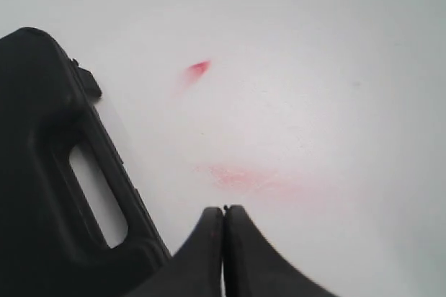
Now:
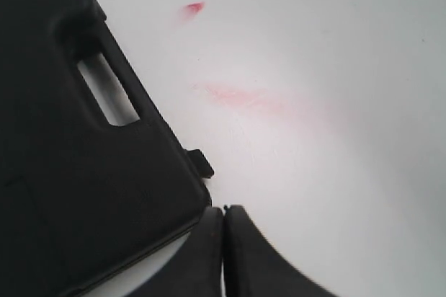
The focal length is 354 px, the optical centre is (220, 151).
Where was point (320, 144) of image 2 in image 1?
[344, 237]
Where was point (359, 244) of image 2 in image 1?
out of view
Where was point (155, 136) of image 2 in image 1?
[139, 267]
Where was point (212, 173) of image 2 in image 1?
hidden
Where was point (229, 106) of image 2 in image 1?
[236, 190]
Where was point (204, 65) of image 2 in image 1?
[209, 140]
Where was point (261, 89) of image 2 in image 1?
[273, 167]
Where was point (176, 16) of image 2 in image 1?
[178, 80]
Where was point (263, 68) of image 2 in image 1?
[276, 140]
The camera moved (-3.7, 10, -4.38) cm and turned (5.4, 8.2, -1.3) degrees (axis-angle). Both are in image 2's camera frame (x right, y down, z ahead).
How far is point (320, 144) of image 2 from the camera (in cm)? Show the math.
Same point in image 1: (344, 237)
Lens distortion: small
Without the rotation = (344, 237) rotated by (-5.4, -8.2, 1.3) degrees = (290, 271)
Shift in y = 271 − 144 = 127 px
Pixels from centre = 271 − 151 = 120 px
Depth = (focal length × move down − pixels from centre × move ahead) / shift = (354 × 10 − 120 × (-4.38)) / 127 = (3540 − (-525.6)) / 127 = 4065.6 / 127 = 32.0 cm
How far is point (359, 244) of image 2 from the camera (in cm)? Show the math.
Same point in image 1: out of view, so can't triangulate
Depth ≈ 29.2 cm
